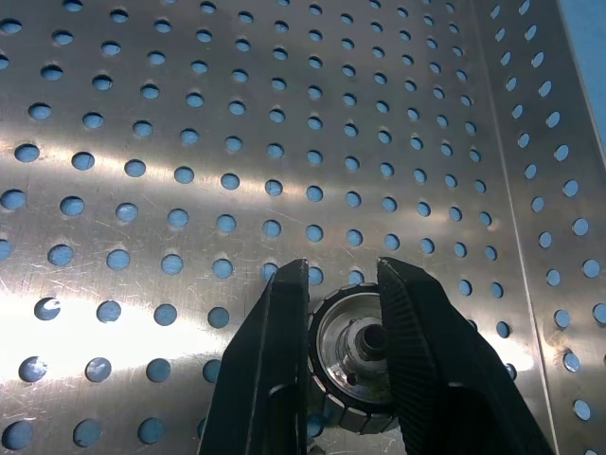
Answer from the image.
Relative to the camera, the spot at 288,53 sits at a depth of 0.17 meters.
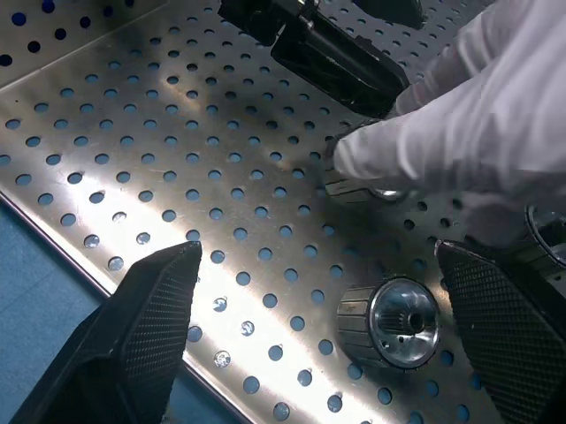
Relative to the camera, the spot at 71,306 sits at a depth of 0.14 meters.
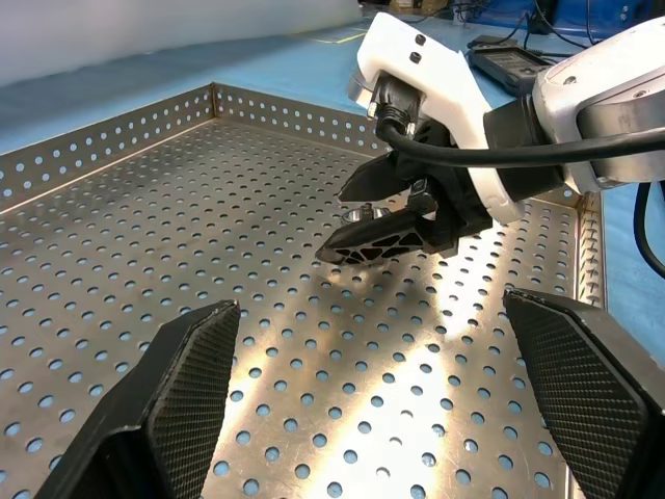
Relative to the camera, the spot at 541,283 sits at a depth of 0.26 meters.
